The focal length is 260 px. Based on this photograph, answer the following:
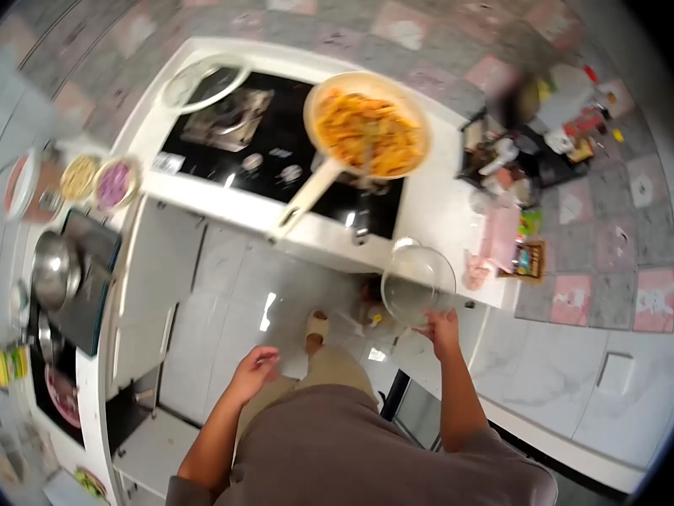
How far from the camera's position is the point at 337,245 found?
0.654 metres

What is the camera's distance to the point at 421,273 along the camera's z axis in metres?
0.673

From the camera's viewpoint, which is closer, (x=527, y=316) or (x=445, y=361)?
(x=445, y=361)

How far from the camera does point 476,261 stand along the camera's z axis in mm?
735

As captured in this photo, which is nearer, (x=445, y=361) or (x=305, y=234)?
(x=445, y=361)

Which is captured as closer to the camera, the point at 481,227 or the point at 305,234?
the point at 305,234

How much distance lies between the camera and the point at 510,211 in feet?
2.378

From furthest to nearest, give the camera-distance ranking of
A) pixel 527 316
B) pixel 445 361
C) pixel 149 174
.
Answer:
pixel 527 316
pixel 149 174
pixel 445 361

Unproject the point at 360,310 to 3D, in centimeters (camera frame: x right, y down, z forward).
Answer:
(12.7, 29.8, 133.4)

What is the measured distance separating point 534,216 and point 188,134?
1167 millimetres

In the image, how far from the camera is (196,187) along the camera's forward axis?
1.984ft

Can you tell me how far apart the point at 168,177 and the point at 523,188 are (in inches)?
45.40

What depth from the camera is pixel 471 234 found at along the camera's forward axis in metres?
0.744

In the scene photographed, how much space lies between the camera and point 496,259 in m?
0.724

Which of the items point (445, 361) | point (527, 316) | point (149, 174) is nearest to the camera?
point (445, 361)

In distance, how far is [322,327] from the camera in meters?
1.316

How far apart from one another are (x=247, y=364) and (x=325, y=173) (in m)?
0.413

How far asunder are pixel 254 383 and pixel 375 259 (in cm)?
41.1

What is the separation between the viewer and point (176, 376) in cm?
119.2

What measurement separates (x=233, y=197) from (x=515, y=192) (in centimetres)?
88.5

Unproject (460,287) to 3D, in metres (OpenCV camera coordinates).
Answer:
(0.380, 0.106, 0.729)

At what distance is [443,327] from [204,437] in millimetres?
515

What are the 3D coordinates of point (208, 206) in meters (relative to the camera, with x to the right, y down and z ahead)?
(-0.338, -0.125, 0.618)
